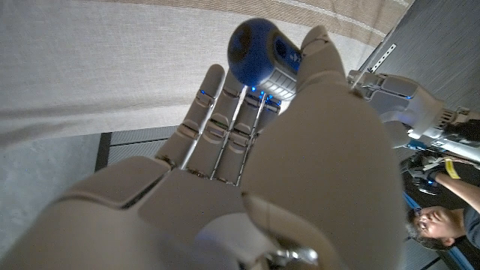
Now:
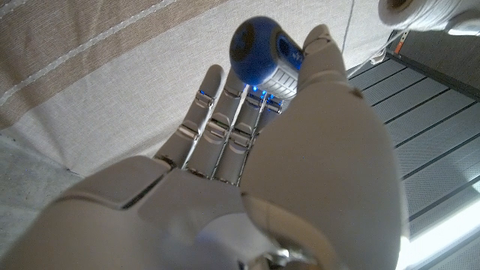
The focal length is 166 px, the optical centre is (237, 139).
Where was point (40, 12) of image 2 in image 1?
out of view
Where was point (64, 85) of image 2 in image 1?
out of view
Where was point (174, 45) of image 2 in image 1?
[141, 22]
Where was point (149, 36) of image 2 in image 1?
out of view
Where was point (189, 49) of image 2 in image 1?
[158, 33]
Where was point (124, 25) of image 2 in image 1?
out of view
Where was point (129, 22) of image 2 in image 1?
out of view
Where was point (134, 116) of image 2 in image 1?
[64, 74]
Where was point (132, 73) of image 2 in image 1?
[78, 26]
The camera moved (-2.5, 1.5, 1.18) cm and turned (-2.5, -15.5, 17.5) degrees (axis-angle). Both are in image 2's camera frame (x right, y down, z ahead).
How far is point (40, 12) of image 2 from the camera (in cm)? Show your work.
In image 1: out of view, so can't triangulate
Depth by eye ≈ 36.4 cm
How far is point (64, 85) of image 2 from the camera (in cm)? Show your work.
In image 1: out of view, so can't triangulate
Depth by eye ≈ 46.1 cm
